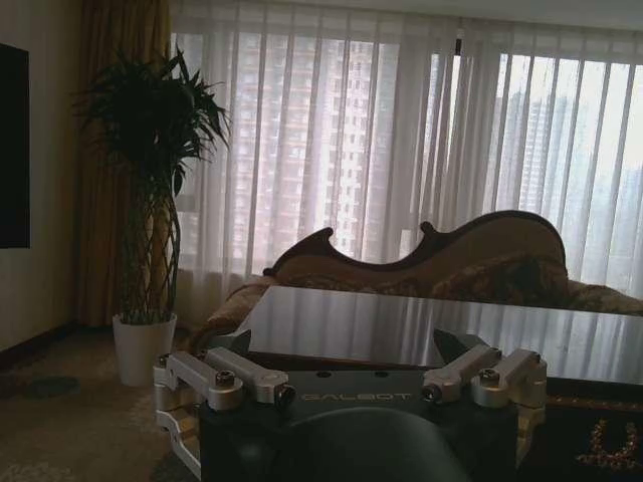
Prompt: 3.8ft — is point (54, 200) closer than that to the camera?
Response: No

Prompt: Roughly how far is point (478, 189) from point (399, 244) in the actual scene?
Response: 2.2ft or so.

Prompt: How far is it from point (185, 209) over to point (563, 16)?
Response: Around 8.9ft, point to point.

